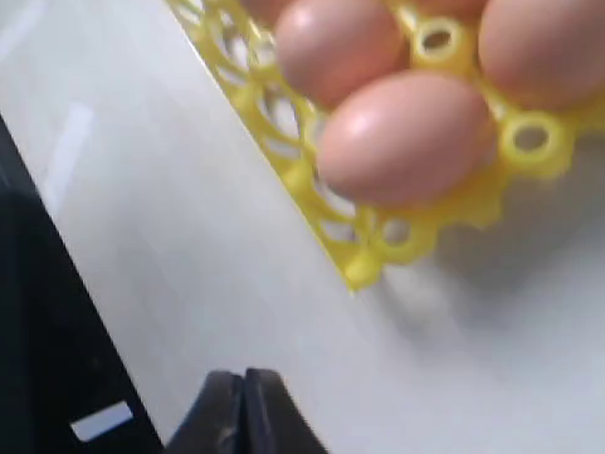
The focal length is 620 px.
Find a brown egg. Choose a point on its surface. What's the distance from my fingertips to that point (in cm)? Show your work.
Where the fingertips would meet: at (245, 413), depth ≈ 12.0 cm
Brown egg: at (338, 37), depth ≈ 20.0 cm
Forward = object depth − fingertip depth = 20.0 − 12.0 = 8.0 cm
Right of the fingertips ≈ 3.0 cm
Down from the fingertips ≈ -10.0 cm
Distance = √(forward² + right² + down²) = √(8.0² + 3.0² + (-10.0)²) = 13.2 cm
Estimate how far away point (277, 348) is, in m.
0.26
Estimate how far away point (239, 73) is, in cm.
27.6
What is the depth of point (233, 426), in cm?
9.3
